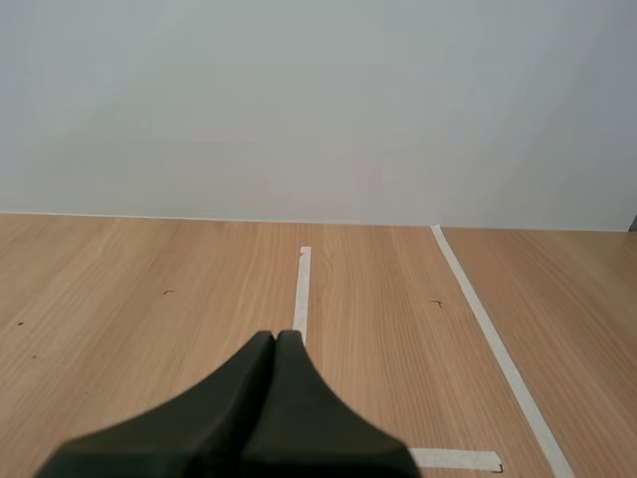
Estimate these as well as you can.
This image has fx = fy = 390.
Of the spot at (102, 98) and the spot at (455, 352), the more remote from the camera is the spot at (102, 98).
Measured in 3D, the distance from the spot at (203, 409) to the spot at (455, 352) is 11 inches.
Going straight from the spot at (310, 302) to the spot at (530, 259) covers 10 inches.
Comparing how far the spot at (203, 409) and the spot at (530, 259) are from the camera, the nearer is the spot at (203, 409).
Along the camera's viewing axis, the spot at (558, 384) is 11 inches out.
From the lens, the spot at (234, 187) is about 19 inches away.
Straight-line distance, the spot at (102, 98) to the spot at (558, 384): 20 inches.
